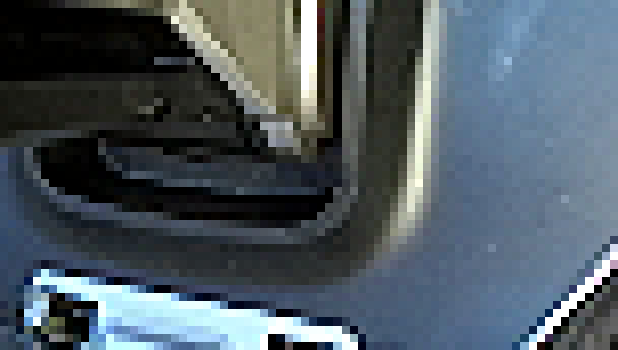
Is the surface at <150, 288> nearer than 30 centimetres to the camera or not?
no
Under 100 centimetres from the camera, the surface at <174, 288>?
yes
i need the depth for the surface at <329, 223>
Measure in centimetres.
about 39.8 centimetres
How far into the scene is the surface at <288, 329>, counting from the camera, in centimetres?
about 42.7 centimetres
